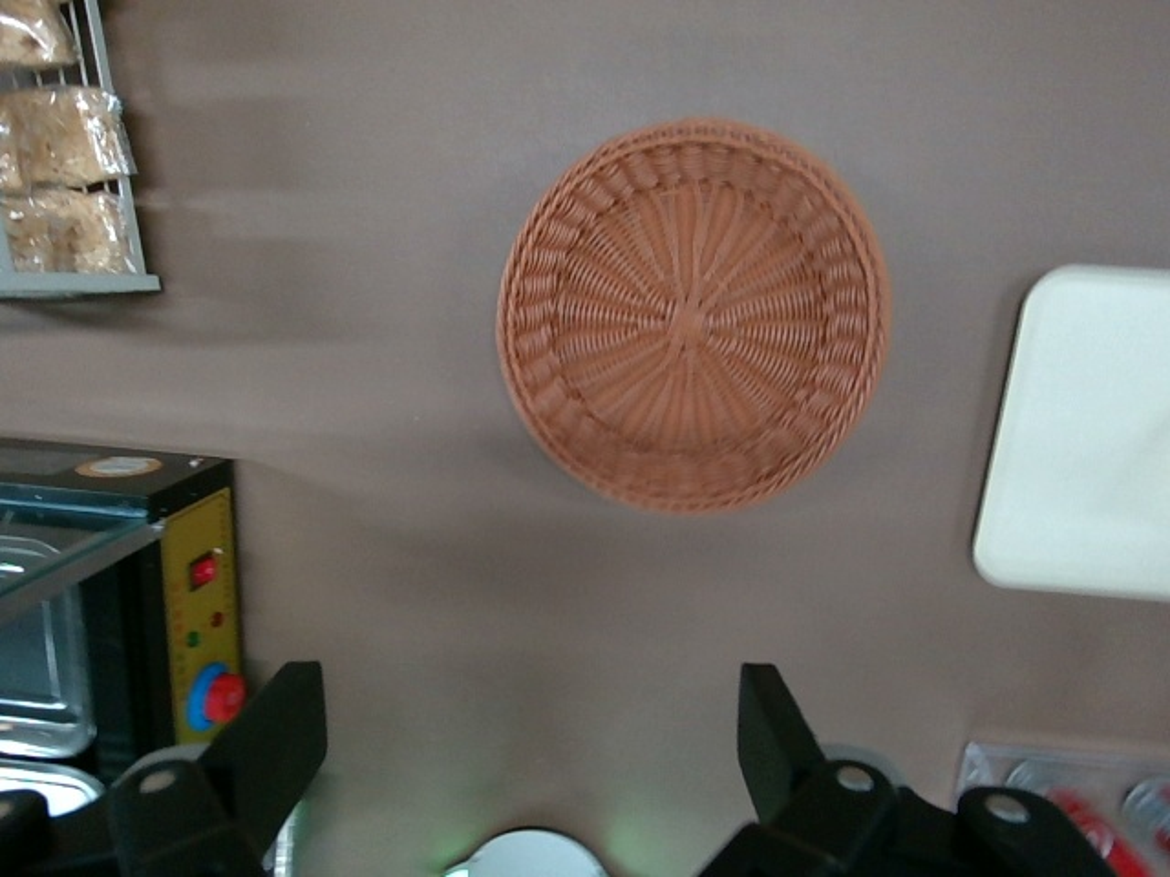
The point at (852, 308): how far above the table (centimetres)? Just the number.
4.4
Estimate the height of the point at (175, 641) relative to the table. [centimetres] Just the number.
11.5
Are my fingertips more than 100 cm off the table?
No
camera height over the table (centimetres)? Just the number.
60.1
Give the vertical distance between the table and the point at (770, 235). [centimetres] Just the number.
1.6
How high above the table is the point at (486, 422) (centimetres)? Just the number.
0.0
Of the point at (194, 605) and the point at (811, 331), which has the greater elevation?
point at (194, 605)
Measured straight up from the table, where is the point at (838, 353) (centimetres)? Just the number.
3.7
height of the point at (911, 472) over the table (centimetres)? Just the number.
0.0
